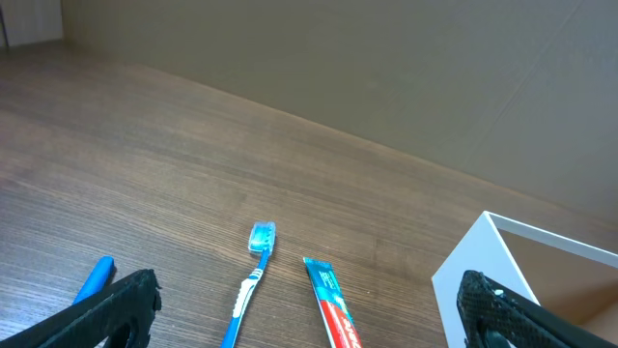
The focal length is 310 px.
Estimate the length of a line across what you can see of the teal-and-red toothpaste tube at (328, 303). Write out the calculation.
Real size: about 2.2 cm
Endpoints: (318, 307), (343, 299)
Size in pixels = sqrt((343 - 318)^2 + (307 - 299)^2) = 26 px
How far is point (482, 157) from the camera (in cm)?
58.7
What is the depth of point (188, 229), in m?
0.305
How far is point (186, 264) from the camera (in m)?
0.273
